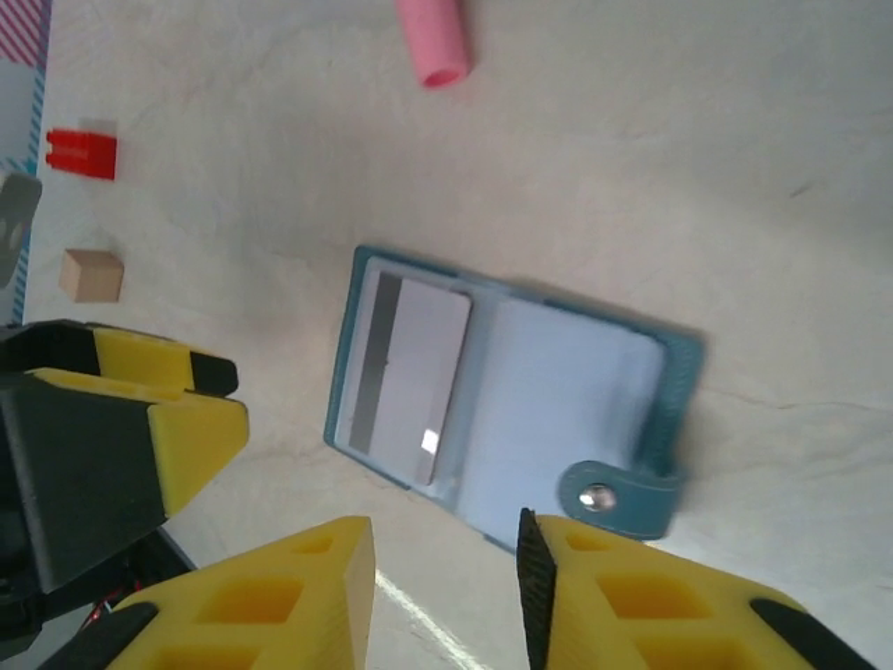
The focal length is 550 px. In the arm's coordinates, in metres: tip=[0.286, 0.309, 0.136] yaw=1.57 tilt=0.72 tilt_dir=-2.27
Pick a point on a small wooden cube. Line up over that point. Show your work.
Small wooden cube: at (95, 275)
Going straight down, the gripper lands at: (634, 430)
Offset right in the picture ≈ -0.380 m
Offset up in the picture ≈ 0.077 m
Picture right, in the arm's axes = (cos(yaw), sin(yaw)) = (cos(1.57), sin(1.57)) = (0.001, 1.000)
Picture up, in the arm's axes = (-sin(yaw), cos(yaw)) = (-1.000, 0.001)
Move = offset right × picture right + offset up × picture up = -0.380 × (0.001, 1.000) + 0.077 × (-1.000, 0.001) = (-0.077, -0.380) m
Goal = tip + move = (0.286, 0.309) + (-0.077, -0.380) = (0.209, -0.071) m
Length of the move = √((-0.077)² + (-0.380)²) = 0.388 m
Already lined up (within 0.02 m)? 0.388 ≥ 0.02, so no
